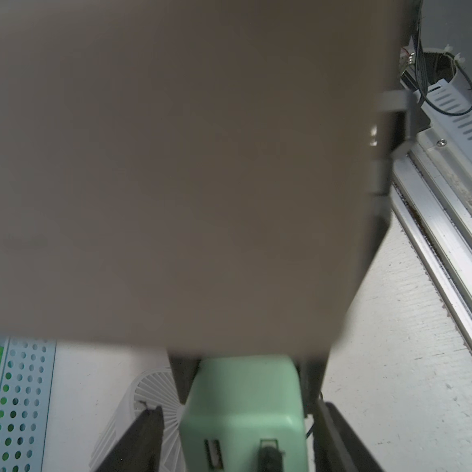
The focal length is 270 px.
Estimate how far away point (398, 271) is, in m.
0.281
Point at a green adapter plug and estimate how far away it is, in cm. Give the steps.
Position in the image: (242, 415)
Endpoints: (180, 424), (303, 419)
Size in pixels = √((303 − 180)² + (424 − 419)²) = 123 px
True size ≈ 3.7 cm
Distance from the camera = focal length × true size / size in pixels = 270 × 3.7 / 123 = 8.1 cm
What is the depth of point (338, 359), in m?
0.273
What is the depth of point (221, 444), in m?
0.081
